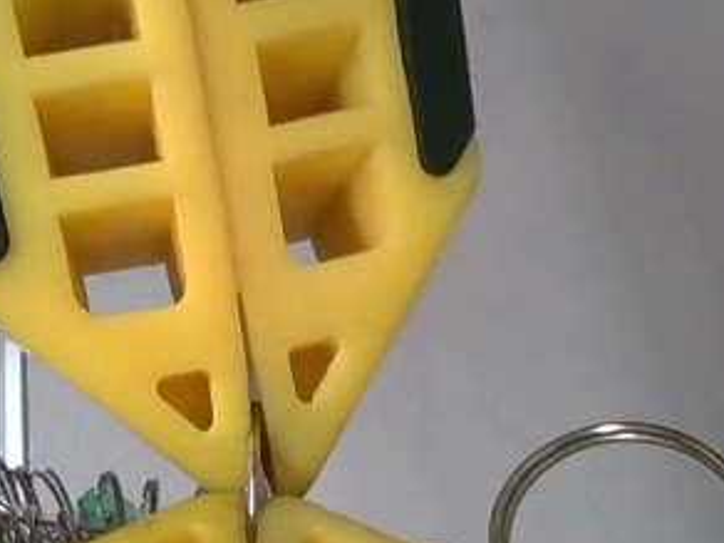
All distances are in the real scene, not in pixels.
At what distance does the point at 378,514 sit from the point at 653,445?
128 mm

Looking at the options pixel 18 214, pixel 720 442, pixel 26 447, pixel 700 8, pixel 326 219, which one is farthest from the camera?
pixel 700 8

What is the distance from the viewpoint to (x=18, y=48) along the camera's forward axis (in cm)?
8.2

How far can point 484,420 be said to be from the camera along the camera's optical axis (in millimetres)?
469

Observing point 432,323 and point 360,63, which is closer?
point 360,63

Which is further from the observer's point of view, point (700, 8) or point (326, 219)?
point (700, 8)

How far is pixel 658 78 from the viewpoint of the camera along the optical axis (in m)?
0.552

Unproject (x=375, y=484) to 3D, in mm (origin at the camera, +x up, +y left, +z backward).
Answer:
(-95, -5, -452)

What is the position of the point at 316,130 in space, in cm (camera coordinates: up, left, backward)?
(1.3, 0.4, -9.2)

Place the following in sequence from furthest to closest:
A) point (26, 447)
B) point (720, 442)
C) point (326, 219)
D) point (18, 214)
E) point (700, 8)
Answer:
point (700, 8)
point (720, 442)
point (26, 447)
point (326, 219)
point (18, 214)

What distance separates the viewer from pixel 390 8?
92mm

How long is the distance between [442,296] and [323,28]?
0.404m

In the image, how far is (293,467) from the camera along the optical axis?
95 mm

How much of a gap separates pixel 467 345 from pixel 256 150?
1.311ft

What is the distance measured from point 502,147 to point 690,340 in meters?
0.133

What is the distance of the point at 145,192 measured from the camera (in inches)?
3.41

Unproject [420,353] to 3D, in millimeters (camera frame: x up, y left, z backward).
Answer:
(-38, -27, -478)

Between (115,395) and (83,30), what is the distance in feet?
0.118

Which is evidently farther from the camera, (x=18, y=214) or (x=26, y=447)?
(x=26, y=447)

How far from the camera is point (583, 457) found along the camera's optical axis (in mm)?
466

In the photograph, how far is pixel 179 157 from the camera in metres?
0.086

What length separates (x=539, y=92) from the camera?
0.541m
